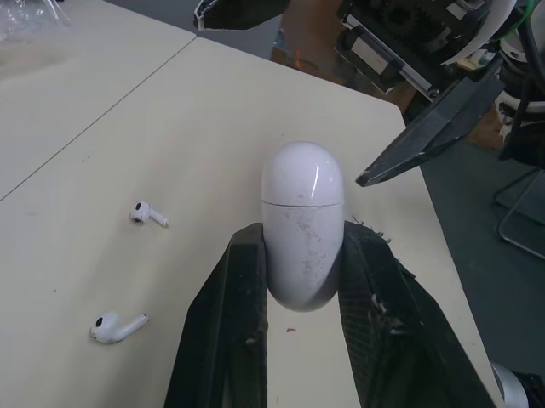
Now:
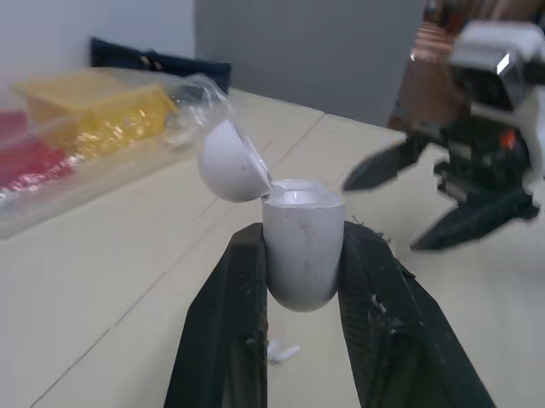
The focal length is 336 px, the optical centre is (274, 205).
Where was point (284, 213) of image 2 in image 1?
moved
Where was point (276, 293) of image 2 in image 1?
on the gripper
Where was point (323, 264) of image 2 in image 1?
moved
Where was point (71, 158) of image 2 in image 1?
out of view
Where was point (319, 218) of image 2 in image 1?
moved
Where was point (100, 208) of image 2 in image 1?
out of view
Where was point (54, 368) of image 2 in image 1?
out of view
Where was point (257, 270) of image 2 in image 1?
on the gripper
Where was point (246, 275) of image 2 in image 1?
on the gripper
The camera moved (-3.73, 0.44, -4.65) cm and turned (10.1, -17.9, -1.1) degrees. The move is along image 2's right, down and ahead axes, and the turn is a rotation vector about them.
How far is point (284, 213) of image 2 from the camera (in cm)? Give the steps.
Same point in image 1: it moved, so can't triangulate
Estimated depth ≈ 7.6 cm
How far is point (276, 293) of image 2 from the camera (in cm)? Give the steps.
Same point in image 1: it moves with the camera, so can't triangulate
Estimated depth ≈ 8.4 cm
